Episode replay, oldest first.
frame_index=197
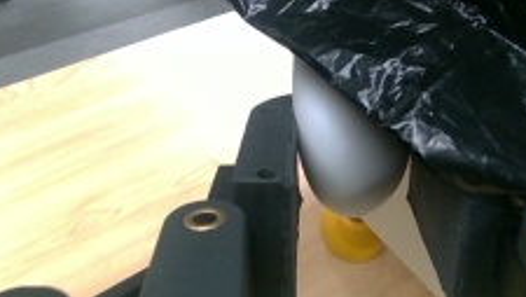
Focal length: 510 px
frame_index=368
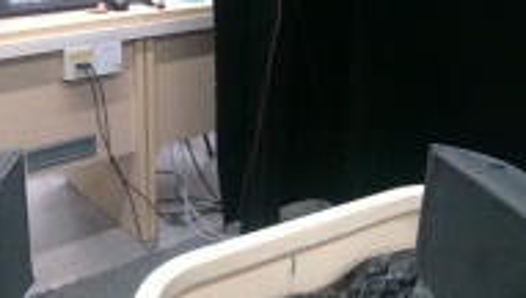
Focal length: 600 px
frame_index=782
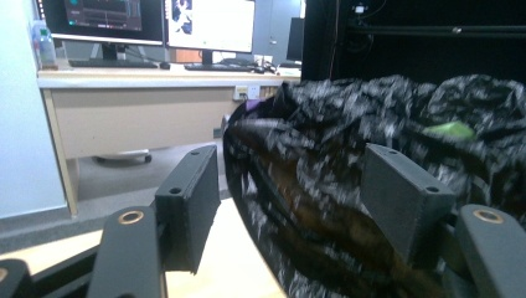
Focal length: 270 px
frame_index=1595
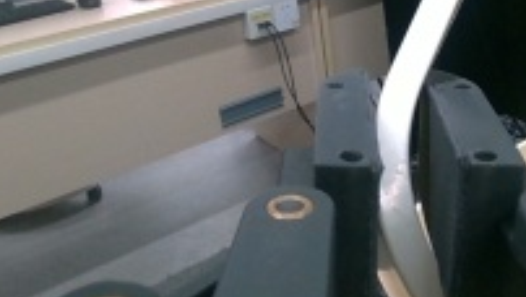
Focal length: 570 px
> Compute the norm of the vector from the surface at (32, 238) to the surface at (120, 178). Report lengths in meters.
Estimated: 0.376m.
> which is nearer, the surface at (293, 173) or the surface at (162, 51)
The surface at (293, 173), I think.
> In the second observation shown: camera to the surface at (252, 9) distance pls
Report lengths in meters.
1.504m from the camera.
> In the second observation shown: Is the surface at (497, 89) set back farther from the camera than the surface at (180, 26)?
No.
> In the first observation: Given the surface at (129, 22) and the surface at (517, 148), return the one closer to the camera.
That's the surface at (517, 148).
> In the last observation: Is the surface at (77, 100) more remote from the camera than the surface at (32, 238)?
No.
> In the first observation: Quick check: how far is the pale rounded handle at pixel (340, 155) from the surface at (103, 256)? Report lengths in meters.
Just about 0.255m.
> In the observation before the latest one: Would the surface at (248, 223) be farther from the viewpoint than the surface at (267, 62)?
No.
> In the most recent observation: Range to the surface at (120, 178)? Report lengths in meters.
Around 2.203m.
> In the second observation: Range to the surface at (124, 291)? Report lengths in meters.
The depth is 1.614m.
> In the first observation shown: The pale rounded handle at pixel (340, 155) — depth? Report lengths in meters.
About 0.088m.
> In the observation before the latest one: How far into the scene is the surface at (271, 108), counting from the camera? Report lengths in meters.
It's about 0.209m away.
